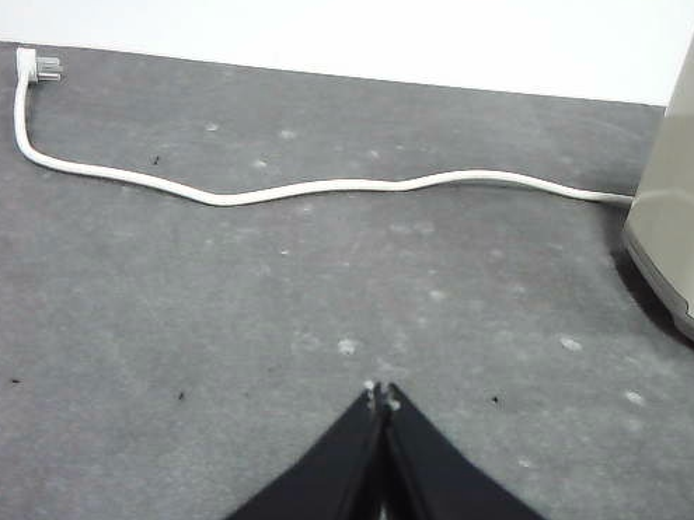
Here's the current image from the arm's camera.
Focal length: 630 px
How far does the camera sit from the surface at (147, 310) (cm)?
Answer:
34.3
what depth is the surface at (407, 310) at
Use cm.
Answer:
36.2
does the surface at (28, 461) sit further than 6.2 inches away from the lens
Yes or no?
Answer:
Yes
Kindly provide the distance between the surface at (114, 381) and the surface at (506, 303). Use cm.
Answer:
21.8
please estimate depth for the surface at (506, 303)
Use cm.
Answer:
37.5
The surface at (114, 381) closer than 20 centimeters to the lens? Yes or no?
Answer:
No
